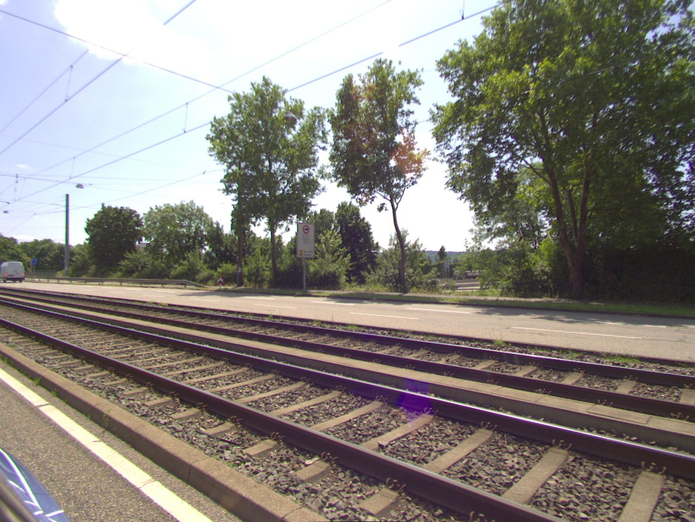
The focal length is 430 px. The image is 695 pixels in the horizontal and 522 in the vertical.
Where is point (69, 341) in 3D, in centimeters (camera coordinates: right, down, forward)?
(-603, 169, 964)

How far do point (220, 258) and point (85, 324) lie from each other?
130 feet

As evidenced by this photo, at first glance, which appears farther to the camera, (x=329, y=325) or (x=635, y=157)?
(x=635, y=157)

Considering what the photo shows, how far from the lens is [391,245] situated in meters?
34.7

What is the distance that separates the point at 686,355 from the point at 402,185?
22851 millimetres

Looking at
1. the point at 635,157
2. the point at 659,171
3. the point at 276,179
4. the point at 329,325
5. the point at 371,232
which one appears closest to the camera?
the point at 329,325

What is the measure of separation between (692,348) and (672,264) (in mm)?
18326

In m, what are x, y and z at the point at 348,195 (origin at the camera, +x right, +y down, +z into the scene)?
(0.09, -4.37, 29.96)

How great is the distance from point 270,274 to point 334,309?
94.6 feet

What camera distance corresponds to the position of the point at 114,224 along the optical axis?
6118 cm

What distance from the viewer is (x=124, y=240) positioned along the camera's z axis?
6149 centimetres

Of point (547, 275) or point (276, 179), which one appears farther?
point (276, 179)

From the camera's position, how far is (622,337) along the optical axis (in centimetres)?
957

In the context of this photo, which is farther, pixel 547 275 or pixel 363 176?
pixel 363 176

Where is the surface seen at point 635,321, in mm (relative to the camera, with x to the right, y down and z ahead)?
(9040, 1844, 13303)

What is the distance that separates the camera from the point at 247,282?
40954 millimetres

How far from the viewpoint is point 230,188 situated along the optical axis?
1507 inches

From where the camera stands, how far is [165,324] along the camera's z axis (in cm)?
1222

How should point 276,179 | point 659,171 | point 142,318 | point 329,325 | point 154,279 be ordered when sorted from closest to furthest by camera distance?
point 329,325
point 142,318
point 659,171
point 276,179
point 154,279

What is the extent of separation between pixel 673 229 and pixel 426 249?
16669mm

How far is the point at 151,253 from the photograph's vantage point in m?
53.9

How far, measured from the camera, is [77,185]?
1455 inches

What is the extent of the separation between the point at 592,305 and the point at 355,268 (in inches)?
1462
